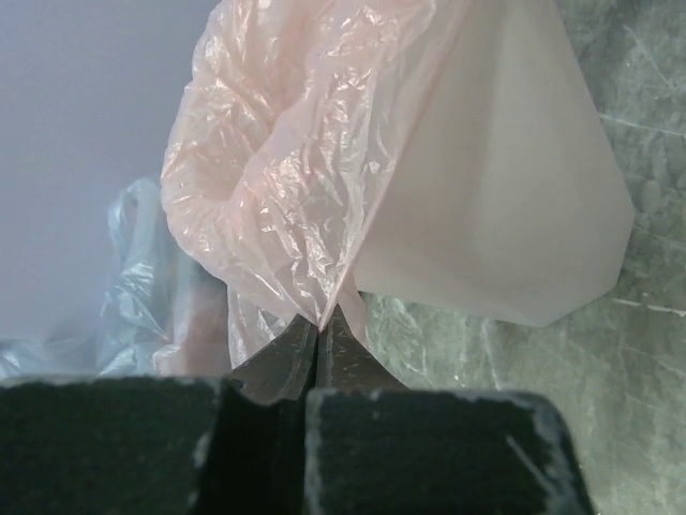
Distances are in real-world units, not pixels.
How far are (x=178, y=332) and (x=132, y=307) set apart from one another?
0.056m

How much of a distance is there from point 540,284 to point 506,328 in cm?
11.8

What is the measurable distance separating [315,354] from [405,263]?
0.356 feet

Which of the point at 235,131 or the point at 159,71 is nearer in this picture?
the point at 235,131

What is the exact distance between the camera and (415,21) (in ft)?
0.402

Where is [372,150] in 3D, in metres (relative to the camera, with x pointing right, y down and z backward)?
(0.009, -0.032, -0.123)

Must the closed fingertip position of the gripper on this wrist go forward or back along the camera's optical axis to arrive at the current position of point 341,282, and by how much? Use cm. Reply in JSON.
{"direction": "back", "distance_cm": 2.5}

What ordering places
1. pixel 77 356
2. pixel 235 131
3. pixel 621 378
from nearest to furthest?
pixel 235 131, pixel 621 378, pixel 77 356

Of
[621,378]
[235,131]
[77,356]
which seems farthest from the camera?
[77,356]

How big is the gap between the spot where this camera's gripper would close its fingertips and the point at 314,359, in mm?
56

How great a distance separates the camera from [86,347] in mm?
551

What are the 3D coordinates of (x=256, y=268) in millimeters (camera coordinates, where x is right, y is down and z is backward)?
(-28, 3, -139)

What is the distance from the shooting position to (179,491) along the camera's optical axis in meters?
0.029

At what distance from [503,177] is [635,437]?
222mm

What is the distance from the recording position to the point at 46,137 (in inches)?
20.03

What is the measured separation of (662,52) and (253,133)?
1.144 ft

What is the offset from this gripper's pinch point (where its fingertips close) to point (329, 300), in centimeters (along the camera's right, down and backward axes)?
(0.2, -0.6, 2.4)

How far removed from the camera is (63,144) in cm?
52.1

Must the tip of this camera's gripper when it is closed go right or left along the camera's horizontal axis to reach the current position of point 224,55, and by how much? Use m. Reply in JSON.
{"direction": "left", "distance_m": 0.069}

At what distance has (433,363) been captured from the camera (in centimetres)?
41.5

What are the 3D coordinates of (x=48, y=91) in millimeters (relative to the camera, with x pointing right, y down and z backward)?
(-355, -204, -503)

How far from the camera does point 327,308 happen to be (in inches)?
4.88

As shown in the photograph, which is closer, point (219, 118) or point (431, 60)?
point (431, 60)

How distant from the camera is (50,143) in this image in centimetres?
51.2

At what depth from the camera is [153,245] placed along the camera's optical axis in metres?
0.409

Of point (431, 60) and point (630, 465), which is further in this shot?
point (630, 465)

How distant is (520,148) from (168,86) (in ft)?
1.808
